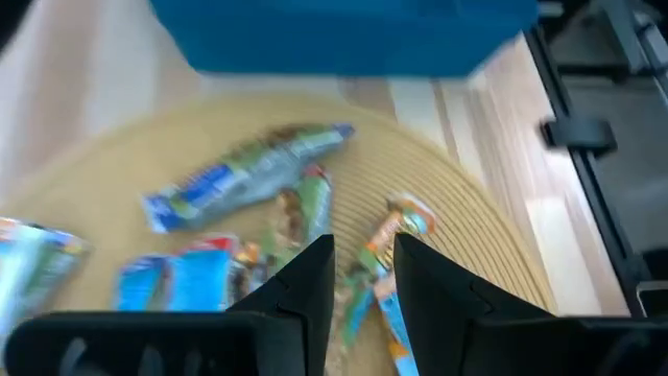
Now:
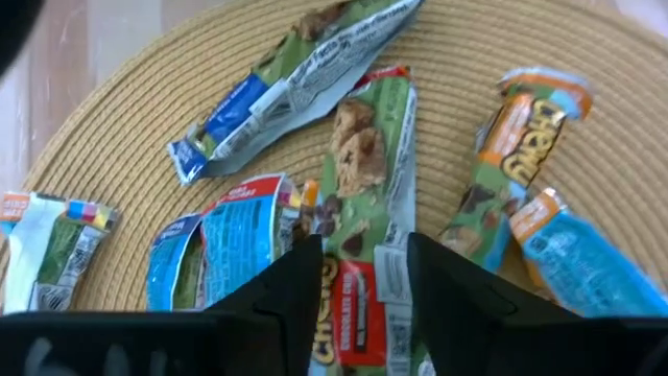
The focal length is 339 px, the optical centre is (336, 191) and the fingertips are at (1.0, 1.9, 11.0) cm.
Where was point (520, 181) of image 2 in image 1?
[384, 265]
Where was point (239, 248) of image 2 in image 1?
[199, 284]
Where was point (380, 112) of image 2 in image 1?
[307, 203]
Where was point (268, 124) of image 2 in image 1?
[230, 199]
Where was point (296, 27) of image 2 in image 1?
[260, 139]
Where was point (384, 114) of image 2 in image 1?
[309, 205]
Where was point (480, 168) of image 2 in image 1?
[363, 251]
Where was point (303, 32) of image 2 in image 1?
[264, 143]
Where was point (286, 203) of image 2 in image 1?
[235, 256]
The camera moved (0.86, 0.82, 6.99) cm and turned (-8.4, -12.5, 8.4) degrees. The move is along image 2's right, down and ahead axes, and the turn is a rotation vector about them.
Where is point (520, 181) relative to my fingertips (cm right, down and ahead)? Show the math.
In image 1: (384, 265)
Lens distortion: small
Corrected for the turn = (384, 265) rotated by (8.4, 12.5, -8.4) degrees = (469, 203)
Disparity in x = 469 - 520 = -51 px
Pixels from centre = 469 - 336 = 133 px
Depth = (focal length * move right - pixels from centre * move ahead) / disparity = (339 * 0.86 - 133 * 6.99) / (-51) = (291.54 - 929.67) / (-51) = -638.13 / (-51) = 12.5 cm
Right of the camera = (x - centre x) * depth / focal length = (520 - 336) * 12.5 / 339 = 6.8 cm
Down from the camera = (y - centre y) * depth / focal length = (181 - 191) * 12.5 / 339 = -0.4 cm
Offset = (right, down, depth) - fingertips = (6.8, -0.4, 12.5) - (1.0, 1.9, 11.0) = (5.8, -2.3, 1.5) cm
Between the fingers? no
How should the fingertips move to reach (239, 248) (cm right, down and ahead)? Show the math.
In image 1: (199, 284)
Lens distortion: small
Corrected for the turn = (199, 284) rotated by (8.4, 12.5, -8.4) degrees = (292, 241)
Disparity in x = 292 - 239 = 53 px
Pixels from centre = 292 - 336 = -44 px
Depth = (focal length * move right - pixels from centre * move ahead) / disparity = (339 * 0.86 - (-44) * 6.99) / 53 = (291.54 - (-307.56)) / 53 = 599.1 / 53 = 11.3 cm
Right of the camera = (x - centre x) * depth / focal length = (239 - 336) * 11.3 / 339 = -3.2 cm
Down from the camera = (y - centre y) * depth / focal length = (248 - 191) * 11.3 / 339 = 1.9 cm
Offset = (right, down, depth) - fingertips = (-3.2, 1.9, 11.3) - (1.0, 1.9, 11.0) = (-4.2, 0.0, 0.3) cm
Between the fingers? maybe
